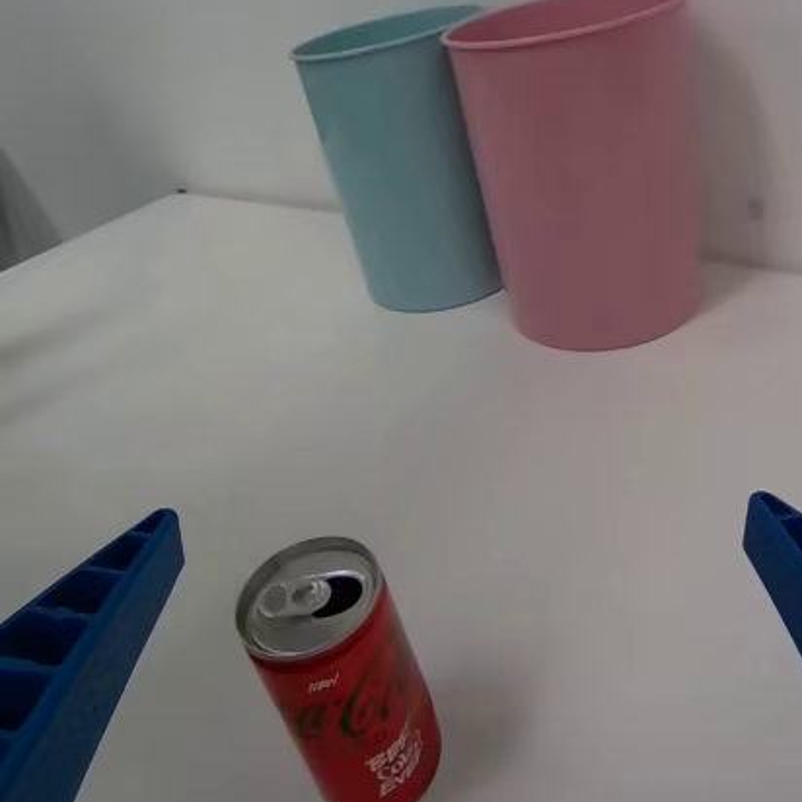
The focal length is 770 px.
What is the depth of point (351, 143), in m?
0.591
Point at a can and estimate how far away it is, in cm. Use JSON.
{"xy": [345, 688], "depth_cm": 25.2}
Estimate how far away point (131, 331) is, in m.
0.745
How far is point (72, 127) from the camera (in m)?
1.294
